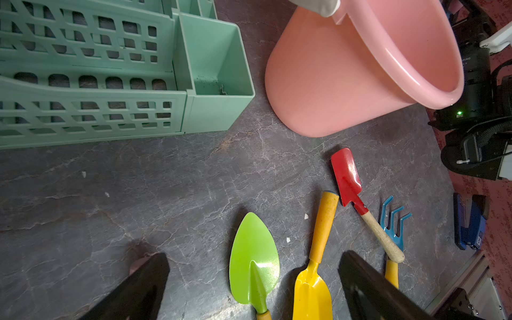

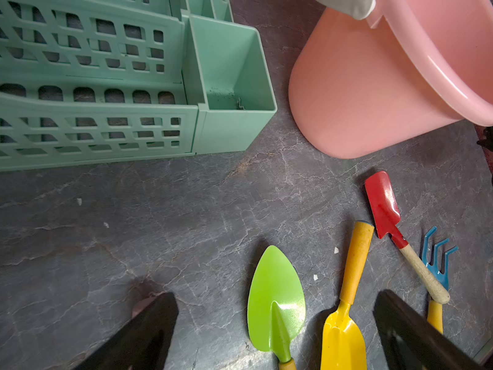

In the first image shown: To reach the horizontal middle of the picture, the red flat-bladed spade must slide left.
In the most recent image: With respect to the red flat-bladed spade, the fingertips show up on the left side of the frame.
